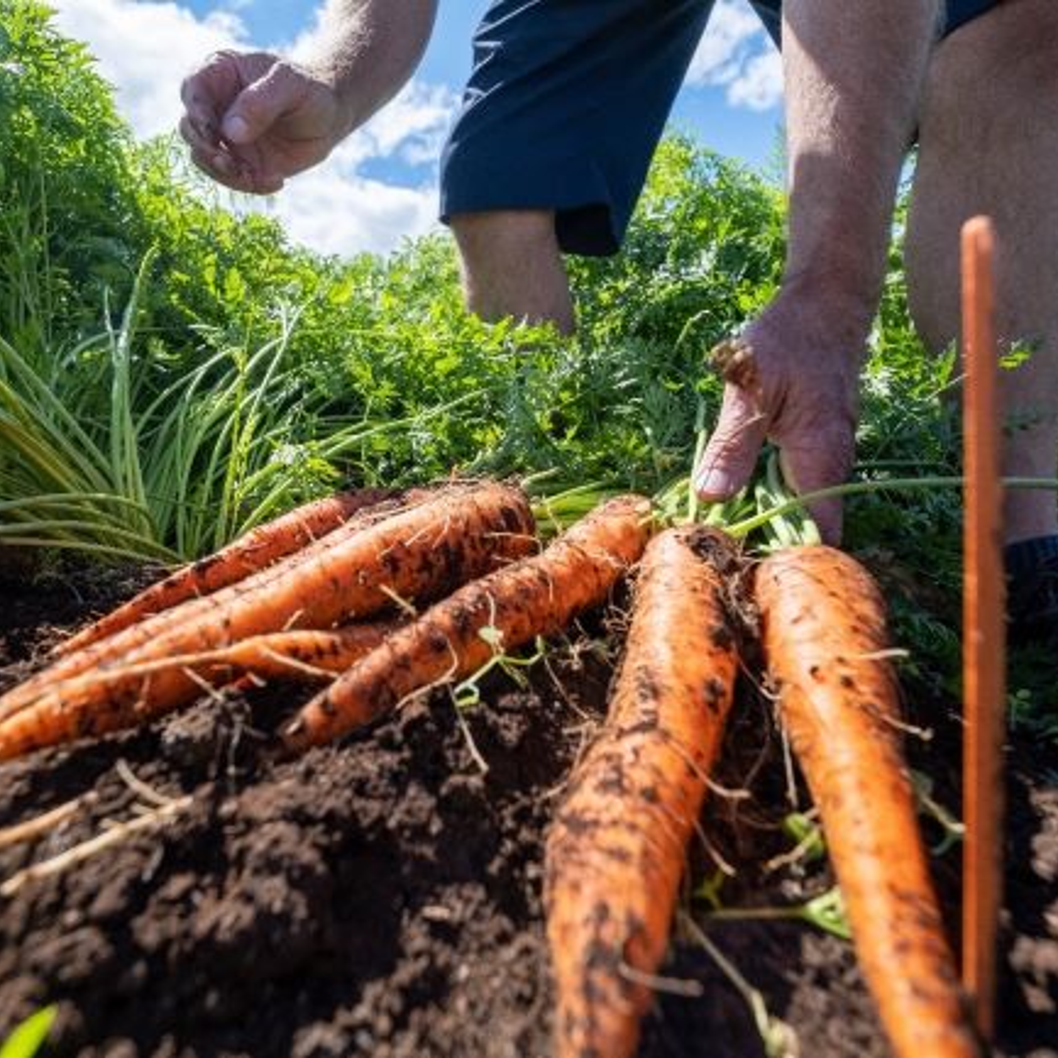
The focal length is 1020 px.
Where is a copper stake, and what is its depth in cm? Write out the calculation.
Position in the image: (978, 629)
Edges: (978, 218), (985, 1032)
Size in the image = √((985 - 978)² + (1032 - 218)²) = 814 px
Physical size ≈ 27.7 cm
Distance from the camera = focal length · physical size / size in the image = 1020 · 27.7 / 814 = 34.7 cm
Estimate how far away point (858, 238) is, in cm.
73.4
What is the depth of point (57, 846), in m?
0.49
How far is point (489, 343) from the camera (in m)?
0.96
